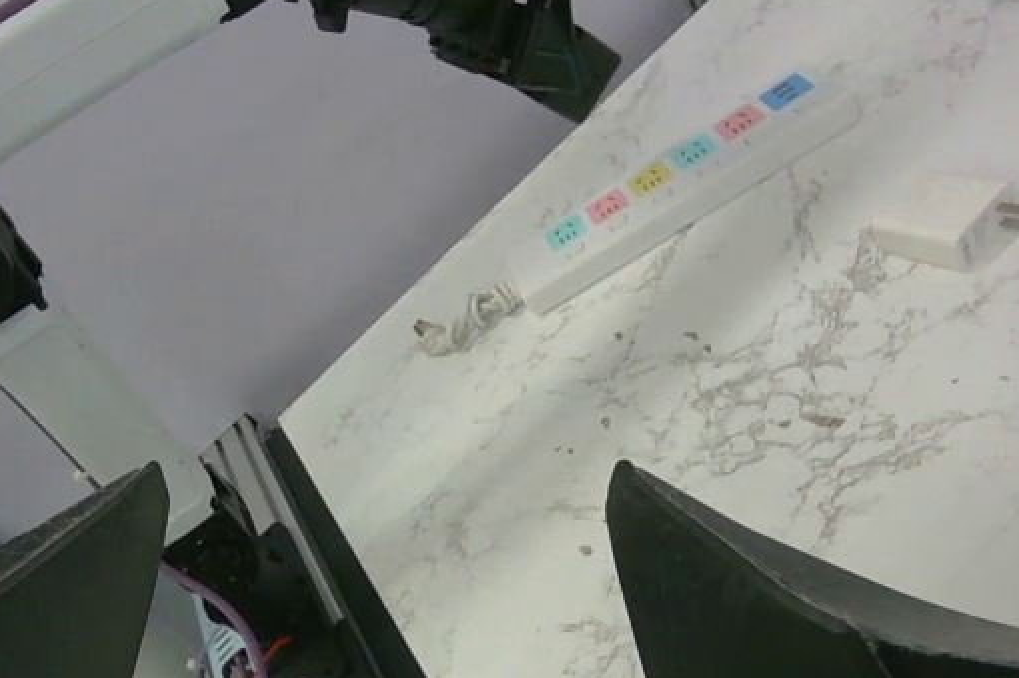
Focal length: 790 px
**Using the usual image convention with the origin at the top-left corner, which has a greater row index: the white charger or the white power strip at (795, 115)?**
the white charger

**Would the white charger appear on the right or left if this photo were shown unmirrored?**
right

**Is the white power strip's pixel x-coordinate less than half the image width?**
no

